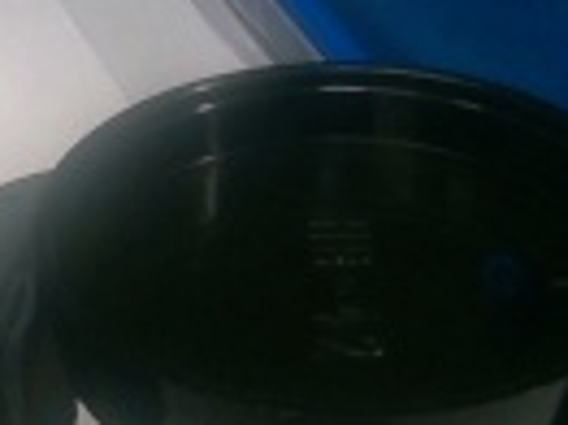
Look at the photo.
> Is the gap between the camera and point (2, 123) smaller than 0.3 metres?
yes
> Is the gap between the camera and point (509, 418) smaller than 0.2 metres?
yes
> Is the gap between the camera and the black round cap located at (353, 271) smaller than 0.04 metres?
no
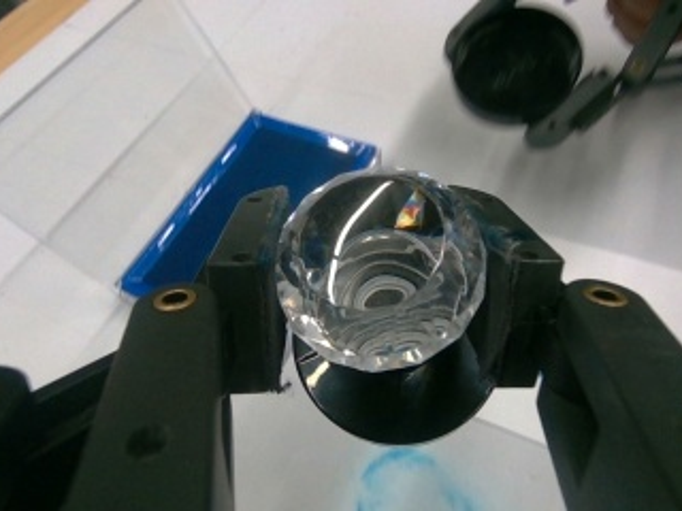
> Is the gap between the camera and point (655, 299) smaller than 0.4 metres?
yes
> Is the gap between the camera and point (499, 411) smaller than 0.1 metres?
no
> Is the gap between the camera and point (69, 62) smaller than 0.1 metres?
no
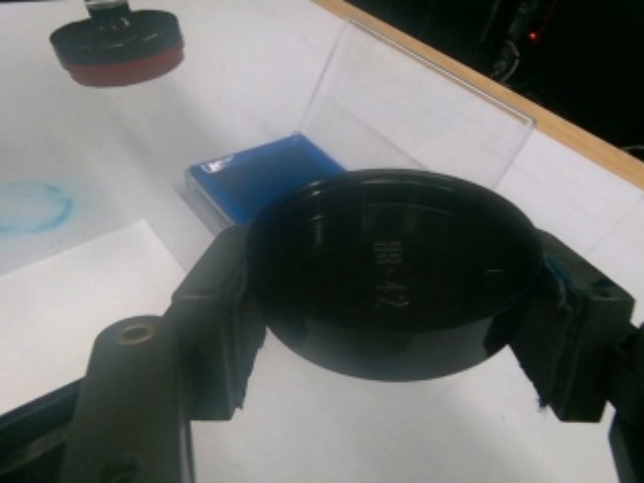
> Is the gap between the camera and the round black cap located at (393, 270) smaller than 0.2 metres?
yes
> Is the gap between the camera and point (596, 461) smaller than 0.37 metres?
yes
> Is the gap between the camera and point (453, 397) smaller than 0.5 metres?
yes
